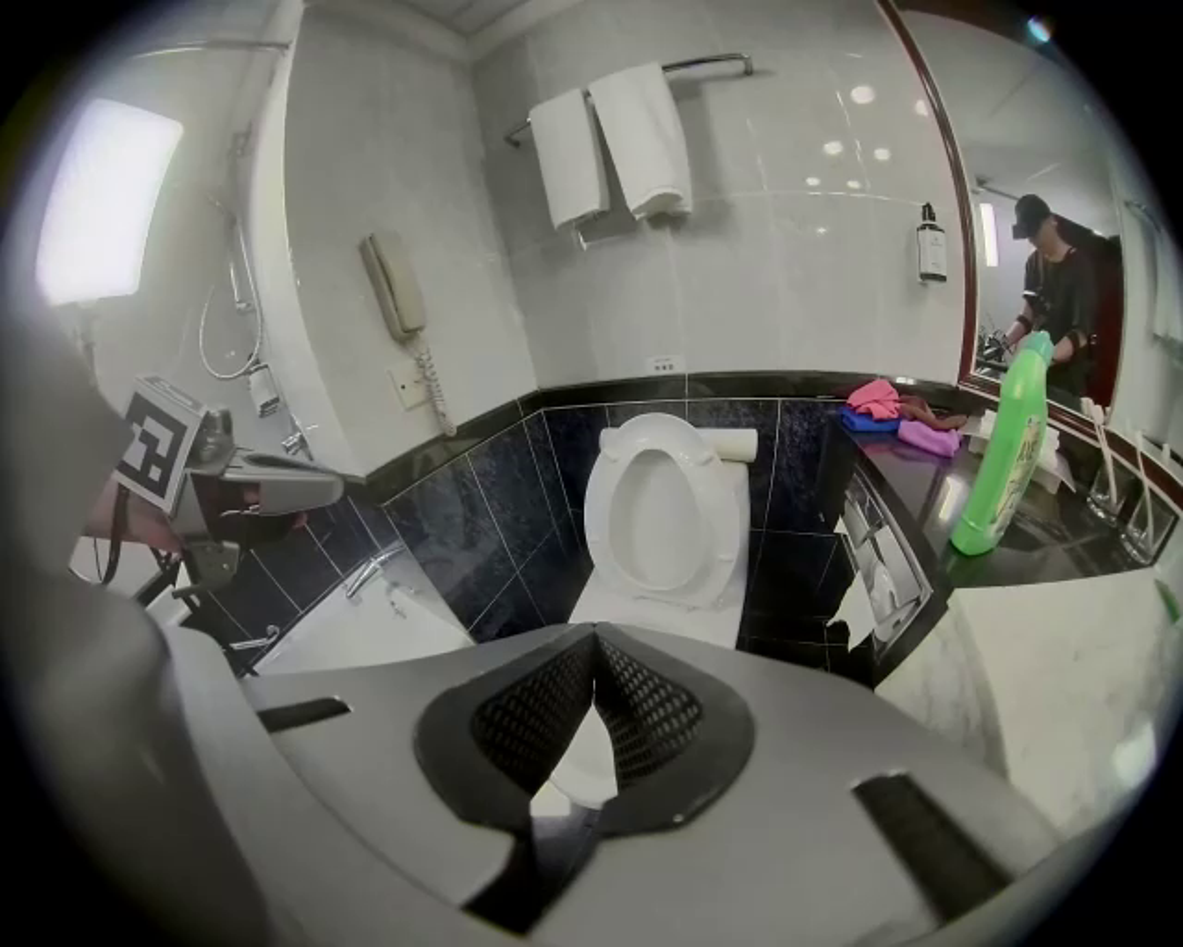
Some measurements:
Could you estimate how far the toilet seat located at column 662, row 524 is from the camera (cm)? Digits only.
62.0
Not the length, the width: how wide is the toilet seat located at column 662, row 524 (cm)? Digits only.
34.8
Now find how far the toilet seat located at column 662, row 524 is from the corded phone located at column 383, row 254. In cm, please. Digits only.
77.7
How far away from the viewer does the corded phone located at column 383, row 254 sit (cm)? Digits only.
33.9
